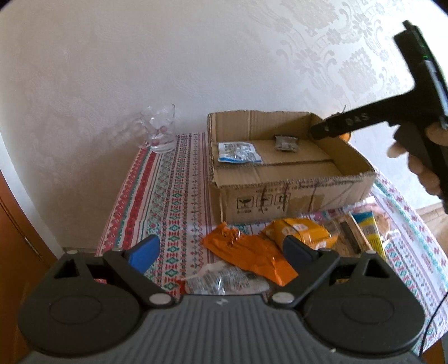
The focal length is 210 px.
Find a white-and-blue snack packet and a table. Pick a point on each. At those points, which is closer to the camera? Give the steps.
White-and-blue snack packet: pixel (239, 153), depth ≈ 37.4 cm
Table: pixel (157, 196), depth ≈ 33.5 cm
Compare the depths: 33.5 < 37.4
Closer: table
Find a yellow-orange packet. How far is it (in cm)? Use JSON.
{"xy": [301, 232], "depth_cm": 21.8}
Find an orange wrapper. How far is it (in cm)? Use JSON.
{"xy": [252, 252], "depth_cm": 22.6}
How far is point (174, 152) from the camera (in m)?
0.455
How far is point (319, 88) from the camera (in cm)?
46.2
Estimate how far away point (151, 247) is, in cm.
12.2
